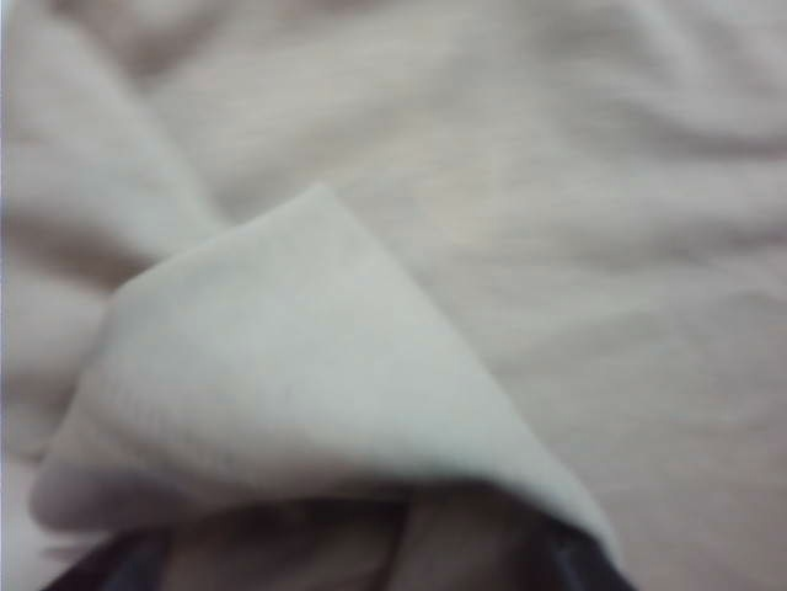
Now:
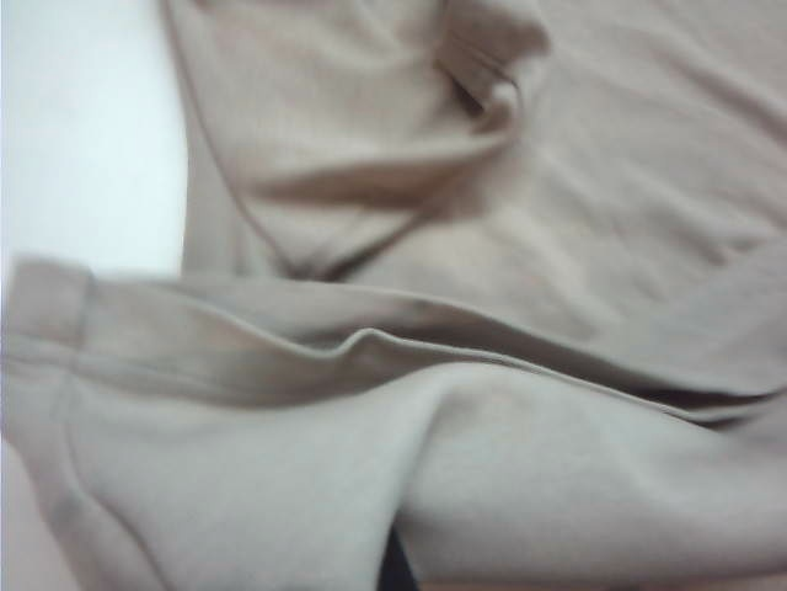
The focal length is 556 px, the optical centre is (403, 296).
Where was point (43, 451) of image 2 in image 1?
out of view
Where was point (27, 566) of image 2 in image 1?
out of view
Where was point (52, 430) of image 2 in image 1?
out of view
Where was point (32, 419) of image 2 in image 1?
out of view
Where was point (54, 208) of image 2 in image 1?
out of view
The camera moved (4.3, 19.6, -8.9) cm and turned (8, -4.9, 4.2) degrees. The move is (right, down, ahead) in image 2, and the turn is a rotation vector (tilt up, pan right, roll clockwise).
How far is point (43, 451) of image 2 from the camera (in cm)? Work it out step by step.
In image 1: out of view, so can't triangulate
Estimated depth ~ 15.8 cm
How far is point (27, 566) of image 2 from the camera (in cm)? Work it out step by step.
In image 1: out of view, so can't triangulate
Estimated depth ~ 16.3 cm
